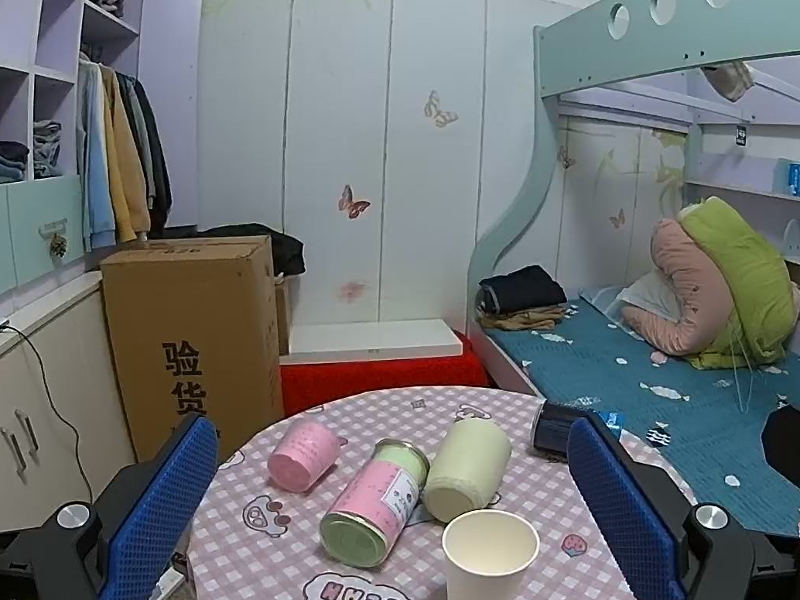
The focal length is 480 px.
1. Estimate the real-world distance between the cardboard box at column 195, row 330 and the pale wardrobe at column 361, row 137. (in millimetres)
1046 mm
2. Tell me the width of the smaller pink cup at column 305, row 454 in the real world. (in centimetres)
6 cm
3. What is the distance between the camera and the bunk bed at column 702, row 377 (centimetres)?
134 cm
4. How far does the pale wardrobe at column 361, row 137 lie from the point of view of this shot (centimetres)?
183 cm
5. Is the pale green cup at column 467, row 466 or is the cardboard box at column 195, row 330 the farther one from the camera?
The cardboard box
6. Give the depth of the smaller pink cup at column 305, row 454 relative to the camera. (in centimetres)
50 cm
